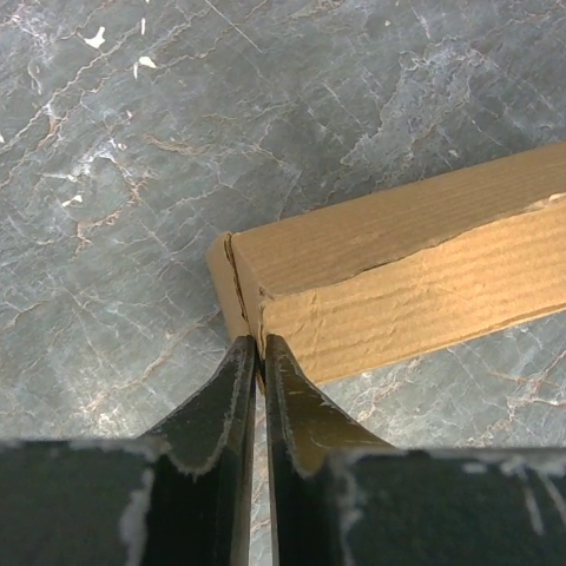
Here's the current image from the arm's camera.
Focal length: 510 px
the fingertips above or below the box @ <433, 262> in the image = below
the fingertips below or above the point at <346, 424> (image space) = above
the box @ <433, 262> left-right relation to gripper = right
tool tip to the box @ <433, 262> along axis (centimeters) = 3
